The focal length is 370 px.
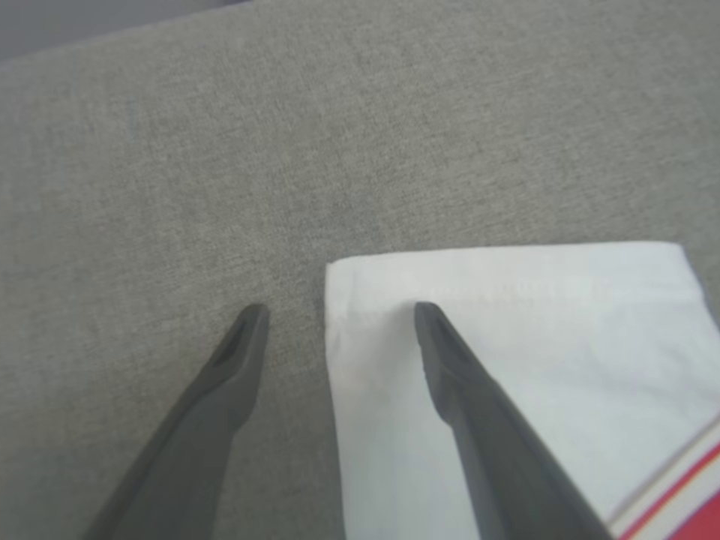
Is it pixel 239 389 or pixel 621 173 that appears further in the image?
pixel 621 173

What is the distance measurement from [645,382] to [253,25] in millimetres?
189

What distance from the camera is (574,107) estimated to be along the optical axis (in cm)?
14.7

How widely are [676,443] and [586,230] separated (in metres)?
0.076

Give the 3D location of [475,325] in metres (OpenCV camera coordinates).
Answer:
(0.037, 0.018, 0.120)

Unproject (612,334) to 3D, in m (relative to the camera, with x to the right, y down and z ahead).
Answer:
(0.082, 0.021, 0.120)

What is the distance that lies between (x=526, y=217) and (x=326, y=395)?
0.094 metres

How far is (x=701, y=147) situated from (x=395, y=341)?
0.481 feet

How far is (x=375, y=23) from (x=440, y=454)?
15.7 cm

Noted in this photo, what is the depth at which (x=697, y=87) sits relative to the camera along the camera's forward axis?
0.501 ft

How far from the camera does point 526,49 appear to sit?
0.151 metres

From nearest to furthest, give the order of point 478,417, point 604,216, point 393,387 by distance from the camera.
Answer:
1. point 478,417
2. point 393,387
3. point 604,216

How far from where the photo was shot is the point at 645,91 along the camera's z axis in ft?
0.490

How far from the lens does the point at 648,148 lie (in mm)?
143

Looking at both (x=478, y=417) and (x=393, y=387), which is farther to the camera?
(x=393, y=387)

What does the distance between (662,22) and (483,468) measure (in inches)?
8.10

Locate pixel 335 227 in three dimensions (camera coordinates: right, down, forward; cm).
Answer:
(-0.8, -1.4, 12.6)

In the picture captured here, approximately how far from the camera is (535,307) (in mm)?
121

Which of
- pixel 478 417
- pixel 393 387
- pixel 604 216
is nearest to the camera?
pixel 478 417

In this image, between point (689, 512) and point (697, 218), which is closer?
point (689, 512)

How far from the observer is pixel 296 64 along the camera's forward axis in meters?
0.139

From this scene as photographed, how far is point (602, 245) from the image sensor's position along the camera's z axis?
12.7 cm

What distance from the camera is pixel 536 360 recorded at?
0.119 meters
